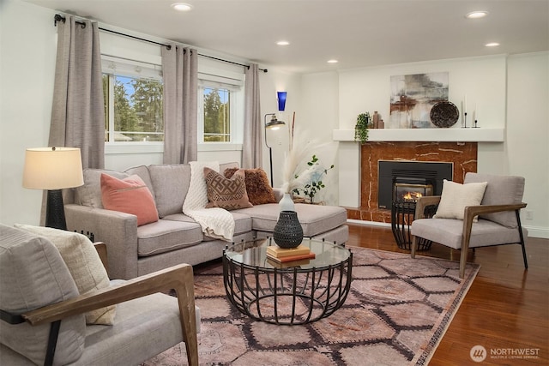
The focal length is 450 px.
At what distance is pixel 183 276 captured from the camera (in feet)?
6.43

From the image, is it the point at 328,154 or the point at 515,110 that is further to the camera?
the point at 328,154

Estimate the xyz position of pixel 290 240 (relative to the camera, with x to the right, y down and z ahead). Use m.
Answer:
(0.10, 0.36, 2.79)

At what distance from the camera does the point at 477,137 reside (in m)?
5.59

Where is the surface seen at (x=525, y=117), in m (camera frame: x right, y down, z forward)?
(3.08, -0.81, 5.50)

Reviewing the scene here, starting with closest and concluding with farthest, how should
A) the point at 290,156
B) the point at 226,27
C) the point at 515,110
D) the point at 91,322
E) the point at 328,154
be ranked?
the point at 91,322 → the point at 290,156 → the point at 226,27 → the point at 515,110 → the point at 328,154

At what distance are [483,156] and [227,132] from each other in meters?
3.28

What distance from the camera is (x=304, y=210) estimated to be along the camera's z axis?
4441mm

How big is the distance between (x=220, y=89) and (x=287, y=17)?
6.71 ft

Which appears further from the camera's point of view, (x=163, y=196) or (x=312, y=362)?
(x=163, y=196)

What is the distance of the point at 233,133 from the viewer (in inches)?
232

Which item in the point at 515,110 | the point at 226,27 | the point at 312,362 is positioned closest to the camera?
the point at 312,362

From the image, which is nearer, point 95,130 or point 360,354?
point 360,354

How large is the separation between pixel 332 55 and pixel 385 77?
1.17 metres

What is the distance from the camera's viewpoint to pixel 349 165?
6.64 meters

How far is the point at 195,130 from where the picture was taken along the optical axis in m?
4.89

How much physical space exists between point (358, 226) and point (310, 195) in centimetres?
92

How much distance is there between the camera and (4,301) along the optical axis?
147 centimetres

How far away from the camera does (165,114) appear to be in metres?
4.55

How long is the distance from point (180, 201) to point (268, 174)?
2.32 metres

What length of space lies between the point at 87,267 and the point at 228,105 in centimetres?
437

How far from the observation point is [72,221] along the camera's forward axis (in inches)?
137

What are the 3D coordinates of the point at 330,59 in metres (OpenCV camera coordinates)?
(0.72, -1.58, 5.73)
